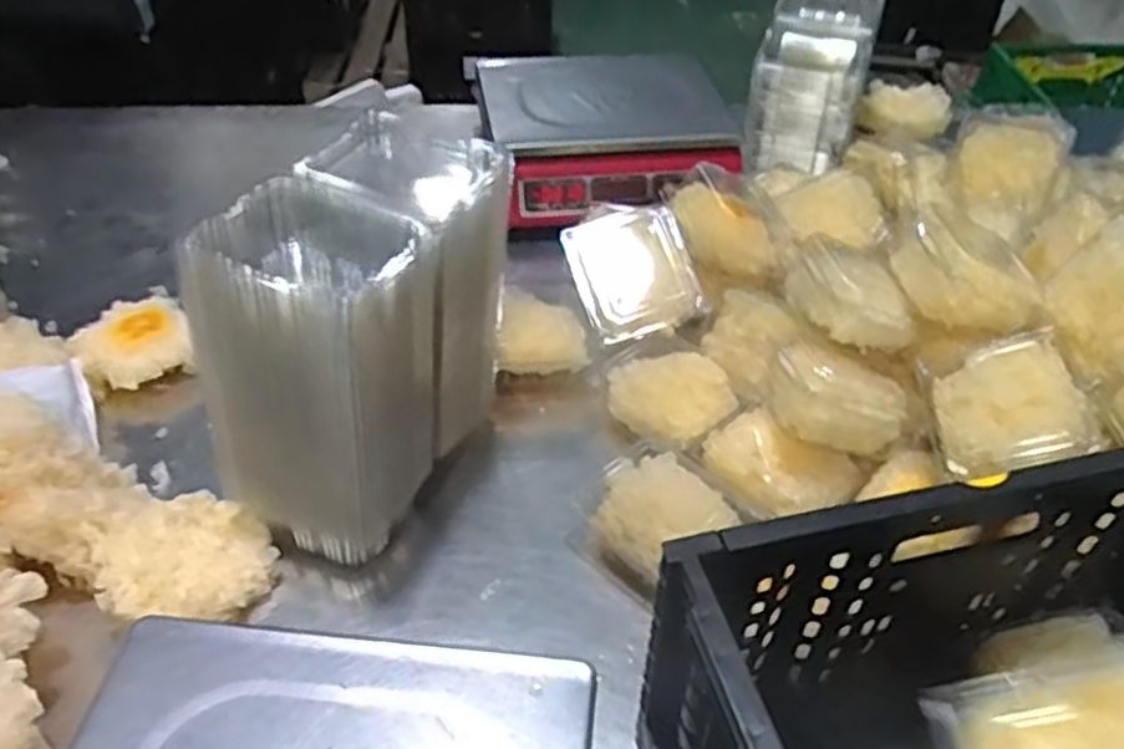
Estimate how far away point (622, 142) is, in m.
1.05
